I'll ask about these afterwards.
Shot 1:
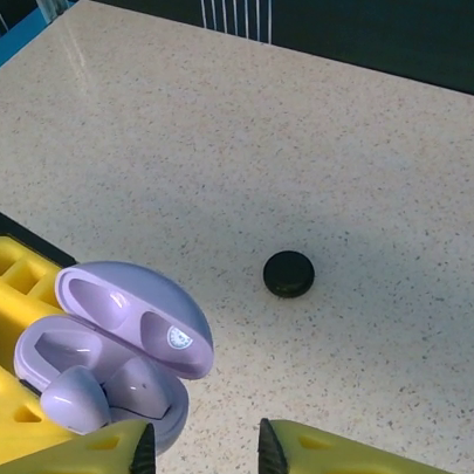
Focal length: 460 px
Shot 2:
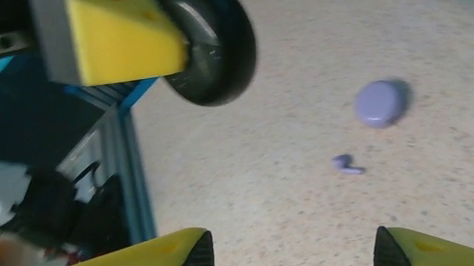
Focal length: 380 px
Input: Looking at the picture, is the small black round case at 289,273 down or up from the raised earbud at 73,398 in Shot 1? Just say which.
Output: up
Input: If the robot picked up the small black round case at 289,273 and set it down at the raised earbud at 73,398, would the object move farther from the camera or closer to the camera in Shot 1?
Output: closer
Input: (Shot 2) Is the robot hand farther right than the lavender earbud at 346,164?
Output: No.
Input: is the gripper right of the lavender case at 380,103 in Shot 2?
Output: No.
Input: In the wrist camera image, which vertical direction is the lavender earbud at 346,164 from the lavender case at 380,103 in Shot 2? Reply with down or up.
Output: down
